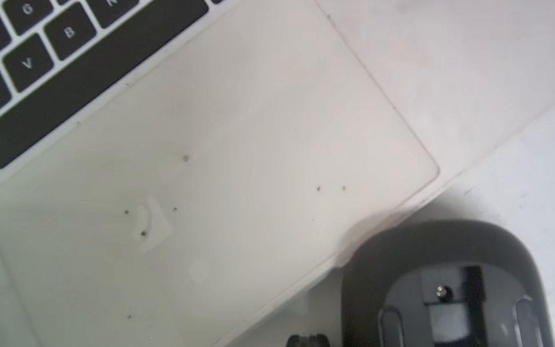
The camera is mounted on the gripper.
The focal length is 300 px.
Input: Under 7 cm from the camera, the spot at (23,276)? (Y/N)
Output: N
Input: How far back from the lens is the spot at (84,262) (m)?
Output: 0.109 m.
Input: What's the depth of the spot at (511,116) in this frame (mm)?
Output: I'd estimate 86 mm.
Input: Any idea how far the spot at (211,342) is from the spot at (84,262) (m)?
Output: Straight line: 0.049 m.
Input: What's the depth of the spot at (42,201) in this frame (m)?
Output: 0.115 m, roughly.
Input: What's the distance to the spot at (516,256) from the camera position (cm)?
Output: The spot at (516,256) sits about 6.9 cm away.
